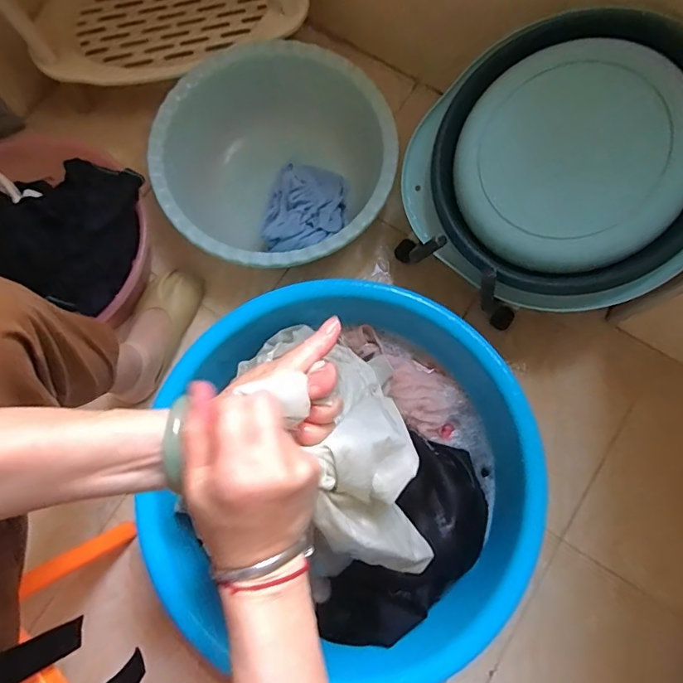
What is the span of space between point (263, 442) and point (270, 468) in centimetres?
1.5

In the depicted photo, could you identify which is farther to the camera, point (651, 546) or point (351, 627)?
point (651, 546)

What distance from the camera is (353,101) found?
76.7 cm

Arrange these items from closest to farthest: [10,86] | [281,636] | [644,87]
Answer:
[281,636] → [644,87] → [10,86]

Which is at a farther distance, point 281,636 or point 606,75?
point 606,75

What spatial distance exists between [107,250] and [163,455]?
1.528 feet

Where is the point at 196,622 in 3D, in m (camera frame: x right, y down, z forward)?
(-0.170, 0.329, 0.549)

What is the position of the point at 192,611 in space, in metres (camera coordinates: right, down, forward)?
(-0.176, 0.319, 0.553)

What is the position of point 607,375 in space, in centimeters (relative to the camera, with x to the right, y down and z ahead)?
(42.8, 5.4, 75.1)

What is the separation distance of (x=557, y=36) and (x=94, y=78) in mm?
701

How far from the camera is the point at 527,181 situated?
0.594 m

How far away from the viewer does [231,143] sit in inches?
31.24

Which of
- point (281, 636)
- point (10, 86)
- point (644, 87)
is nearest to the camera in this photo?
point (281, 636)

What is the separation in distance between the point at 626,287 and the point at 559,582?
17.20 inches

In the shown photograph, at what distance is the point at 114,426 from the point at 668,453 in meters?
0.775

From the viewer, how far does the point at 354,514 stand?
40.7 cm

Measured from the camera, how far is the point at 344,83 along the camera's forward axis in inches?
29.63

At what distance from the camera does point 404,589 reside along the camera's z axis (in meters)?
0.603

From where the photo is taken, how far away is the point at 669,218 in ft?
1.794

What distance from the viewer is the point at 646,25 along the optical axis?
545mm

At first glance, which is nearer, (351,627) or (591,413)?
(351,627)

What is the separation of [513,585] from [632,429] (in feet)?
1.150

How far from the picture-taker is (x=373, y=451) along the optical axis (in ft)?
1.237
